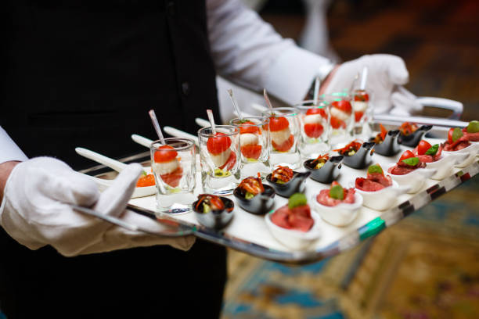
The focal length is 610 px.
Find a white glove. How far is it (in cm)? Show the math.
Location: (379, 83)
Endpoints: (339, 66), (422, 106)
Apparent span = sqrt((422 - 339)^2 + (106 - 66)^2) = 92 px
Physical span: about 13.2 cm
Distance from the camera = focal length * physical span / apparent span = 610 * 13.2 / 92 = 87.5 cm
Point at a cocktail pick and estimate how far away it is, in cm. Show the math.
Location: (156, 126)
Endpoints: (150, 109), (163, 145)
Apparent span = sqrt((163 - 150)^2 + (145 - 109)^2) = 38 px
Physical span: about 3.8 cm
Distance from the camera = focal length * physical span / apparent span = 610 * 3.8 / 38 = 61.0 cm
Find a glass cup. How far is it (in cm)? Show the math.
Location: (174, 173)
Endpoints: (173, 137), (175, 211)
Apparent span = sqrt((175 - 173)^2 + (211 - 137)^2) = 74 px
Physical span: about 7.3 cm
Distance from the camera = focal length * physical span / apparent span = 610 * 7.3 / 74 = 60.2 cm
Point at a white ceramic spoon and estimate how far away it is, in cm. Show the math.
Location: (115, 167)
Endpoints: (76, 148), (150, 195)
Apparent span = sqrt((150 - 76)^2 + (195 - 148)^2) = 88 px
Physical span: about 9.2 cm
Distance from the camera = focal length * physical span / apparent span = 610 * 9.2 / 88 = 63.8 cm
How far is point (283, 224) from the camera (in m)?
0.531
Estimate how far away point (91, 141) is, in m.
0.747
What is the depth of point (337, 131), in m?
0.797
